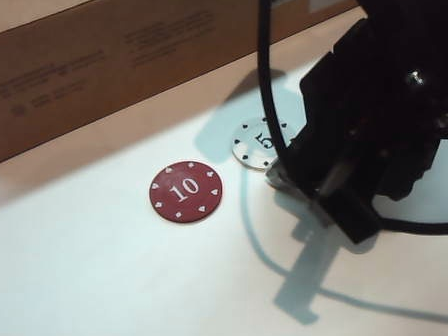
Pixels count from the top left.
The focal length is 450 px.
<question>If this photo were printed and then turned round through a half circle, which side would the long brown rectangular box at <38, 79> be on, right or left?</question>
<answer>right</answer>
<question>Is the long brown rectangular box at <38, 79>'s pixel x-coordinate greater than half the image width?</question>
<answer>no</answer>
